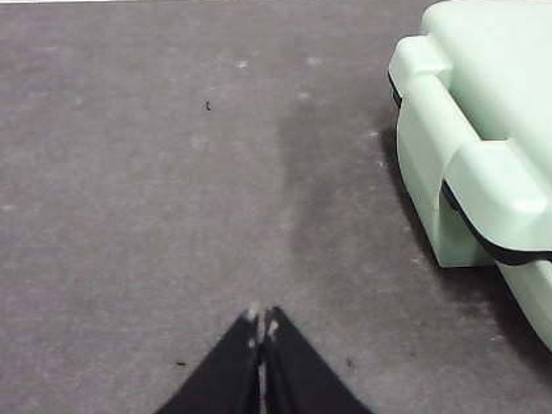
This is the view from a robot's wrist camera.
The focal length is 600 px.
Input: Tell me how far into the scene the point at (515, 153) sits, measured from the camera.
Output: Depth: 9.6 in.
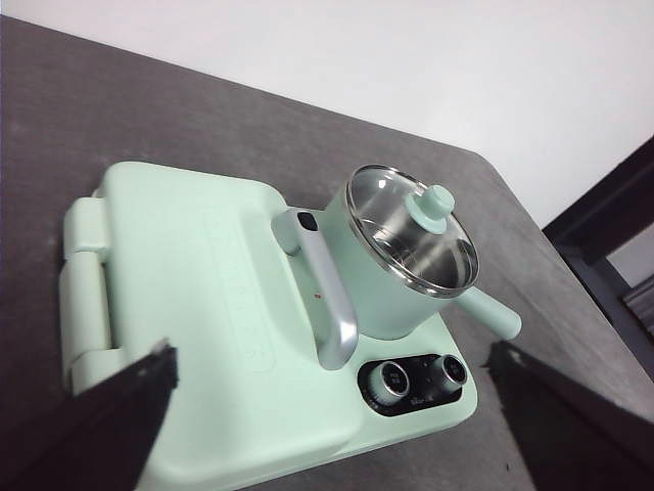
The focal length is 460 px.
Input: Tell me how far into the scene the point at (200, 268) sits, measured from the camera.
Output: Depth: 13.7 in.
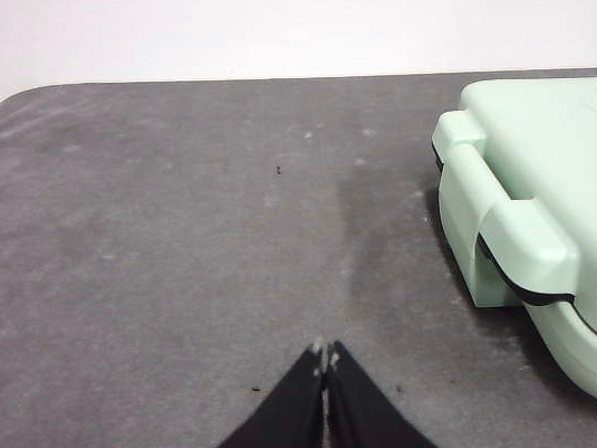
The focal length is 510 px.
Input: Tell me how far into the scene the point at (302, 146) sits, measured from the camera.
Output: Depth: 19.9 in.
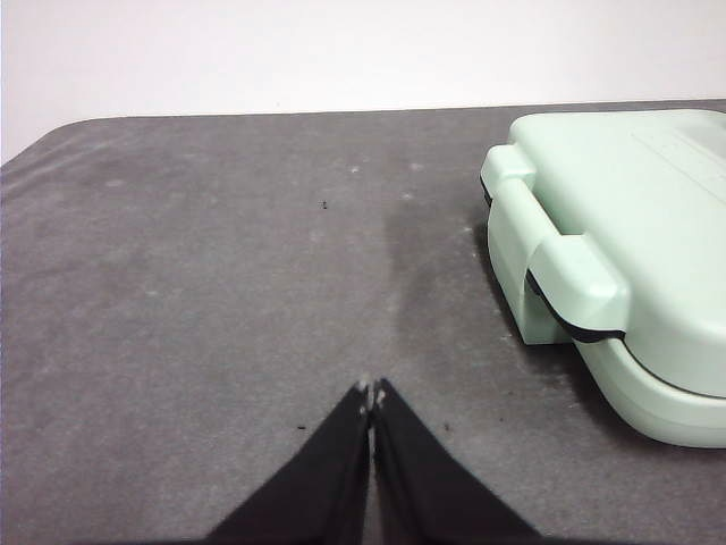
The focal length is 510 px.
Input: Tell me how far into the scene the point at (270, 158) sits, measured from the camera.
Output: Depth: 22.0 in.
